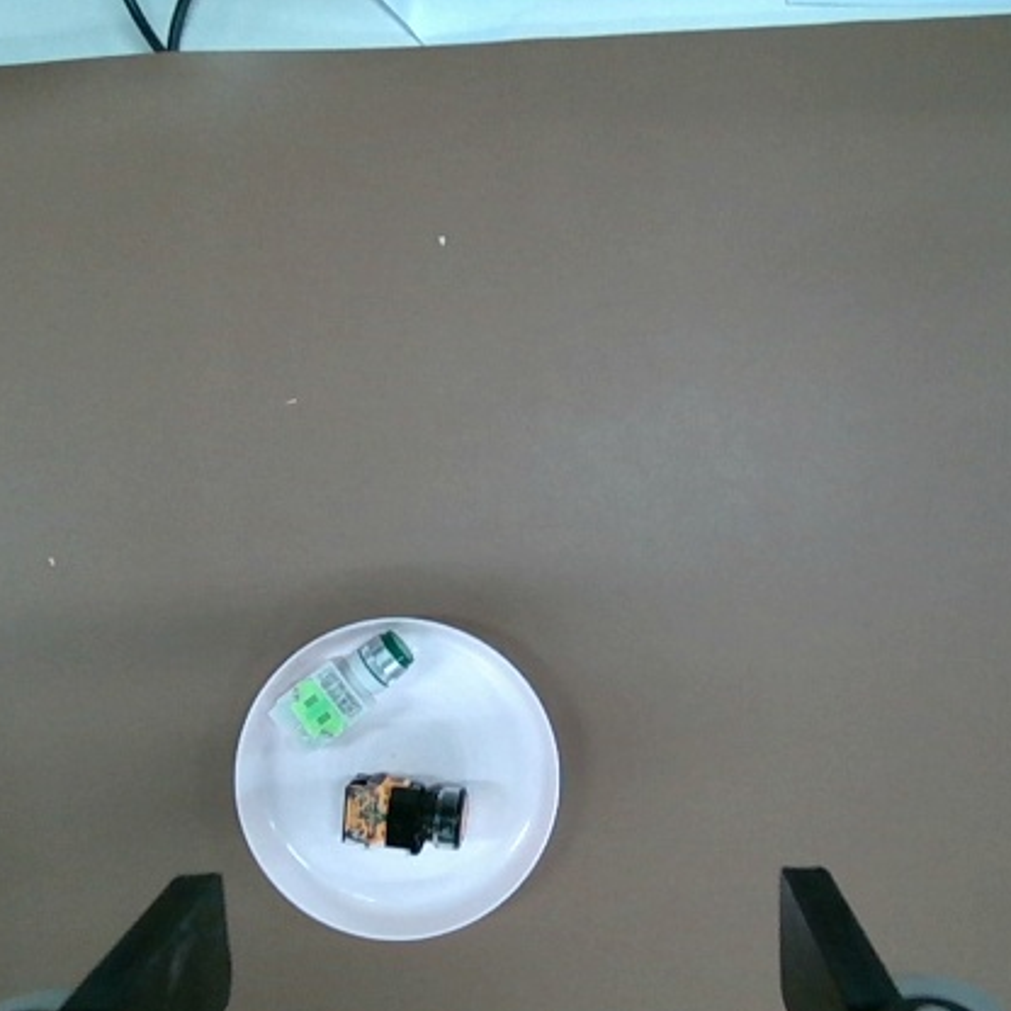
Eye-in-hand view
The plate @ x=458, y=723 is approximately 184 mm in width.
